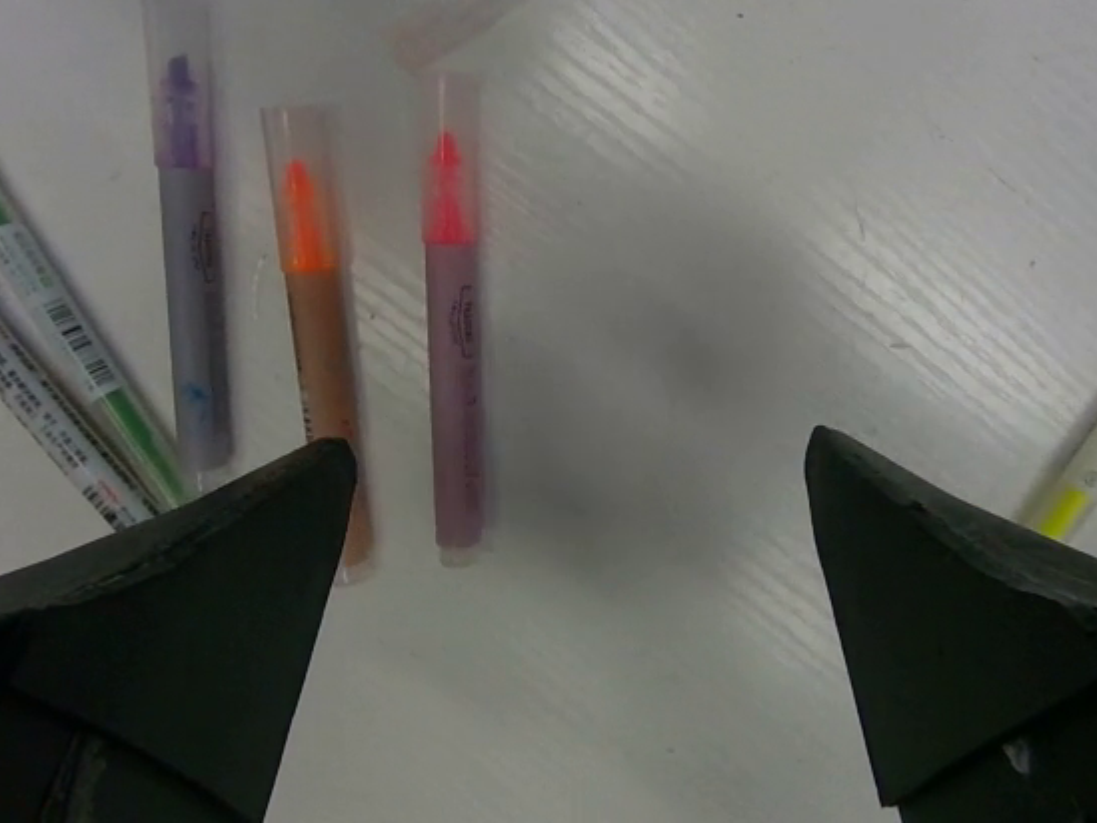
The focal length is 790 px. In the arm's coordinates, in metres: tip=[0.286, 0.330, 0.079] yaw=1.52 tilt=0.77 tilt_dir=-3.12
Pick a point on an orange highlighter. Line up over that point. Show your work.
Orange highlighter: pixel (296, 132)
Where the gripper would land: (597, 408)
Gap right in the picture: about -0.072 m
Gap up in the picture: about 0.067 m
Picture right, in the arm's axes = (cos(yaw), sin(yaw)) = (cos(1.52), sin(1.52)) = (0.051, 0.999)
Picture up, in the arm's axes = (-sin(yaw), cos(yaw)) = (-0.999, 0.051)
Move = gap right * picture right + gap up * picture up = -0.072 * (0.051, 0.999) + 0.067 * (-0.999, 0.051) = (-0.071, -0.069) m
Goal = tip + move = (0.286, 0.330) + (-0.071, -0.069) = (0.215, 0.261) m
Length of the move = sqrt((-0.071)^2 + (-0.069)^2) = 0.099 m
Lined up before the move (within 0.02 m)? 0.099 >= 0.02, so no
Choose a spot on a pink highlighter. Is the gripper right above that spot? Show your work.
Pink highlighter: pixel (452, 222)
Where the gripper would land: (597, 408)
Gap right in the picture: about -0.034 m
Gap up in the picture: about 0.045 m
Picture right, in the arm's axes = (cos(yaw), sin(yaw)) = (cos(1.52), sin(1.52)) = (0.051, 0.999)
Picture up, in the arm's axes = (-sin(yaw), cos(yaw)) = (-0.999, 0.051)
Move = gap right * picture right + gap up * picture up = -0.034 * (0.051, 0.999) + 0.045 * (-0.999, 0.051) = (-0.047, -0.032) m
Goal = tip + move = (0.286, 0.330) + (-0.047, -0.032) = (0.239, 0.298) m
Length of the move = sqrt((-0.047)^2 + (-0.032)^2) = 0.057 m
Lined up (within 0.02 m)? 0.057 >= 0.02, so no
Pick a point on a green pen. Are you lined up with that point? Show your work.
Green pen: pixel (16, 254)
Where the gripper would land: (597, 408)
Gap right in the picture: about -0.145 m
Gap up in the picture: about 0.039 m
Picture right, in the arm's axes = (cos(yaw), sin(yaw)) = (cos(1.52), sin(1.52)) = (0.051, 0.999)
Picture up, in the arm's axes = (-sin(yaw), cos(yaw)) = (-0.999, 0.051)
Move = gap right * picture right + gap up * picture up = -0.145 * (0.051, 0.999) + 0.039 * (-0.999, 0.051) = (-0.046, -0.143) m
Goal = tip + move = (0.286, 0.330) + (-0.046, -0.143) = (0.240, 0.187) m
Length of the move = sqrt((-0.046)^2 + (-0.143)^2) = 0.150 m
Lined up (within 0.02 m)? 0.150 >= 0.02, so no
